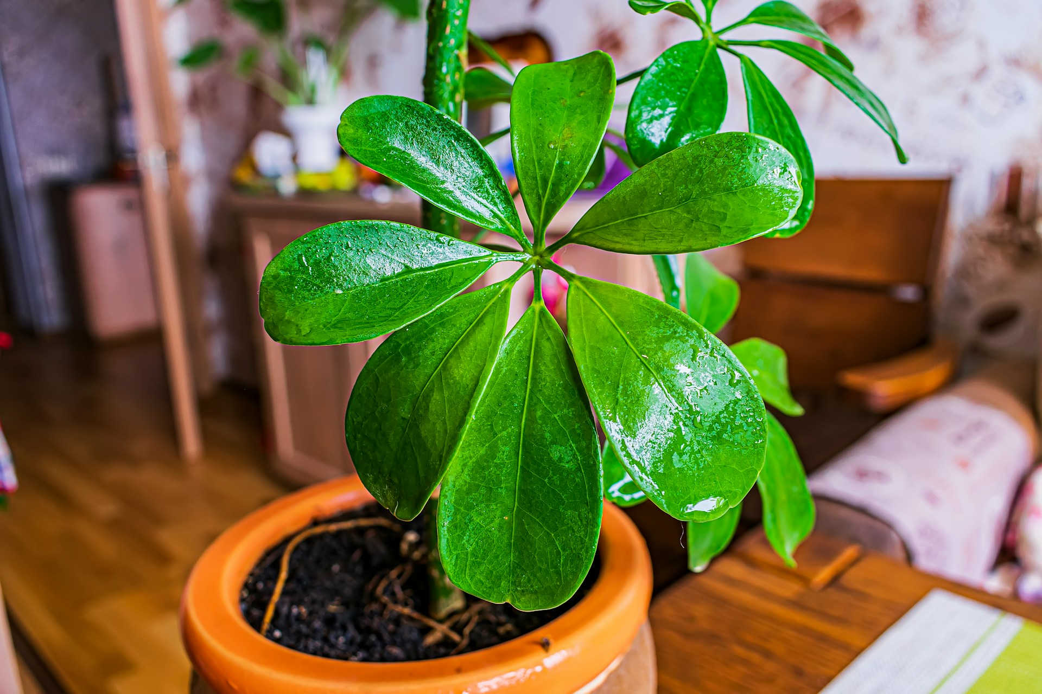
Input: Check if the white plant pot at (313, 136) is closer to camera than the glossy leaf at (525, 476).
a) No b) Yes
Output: a
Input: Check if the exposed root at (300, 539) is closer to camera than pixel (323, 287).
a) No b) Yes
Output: a
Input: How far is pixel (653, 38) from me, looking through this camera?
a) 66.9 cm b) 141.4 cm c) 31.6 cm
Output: b
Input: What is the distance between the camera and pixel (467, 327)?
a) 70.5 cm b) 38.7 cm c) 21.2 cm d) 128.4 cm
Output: b
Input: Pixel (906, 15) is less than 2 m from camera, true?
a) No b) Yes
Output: b
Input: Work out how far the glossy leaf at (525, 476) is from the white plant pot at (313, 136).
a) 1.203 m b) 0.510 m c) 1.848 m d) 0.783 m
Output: a
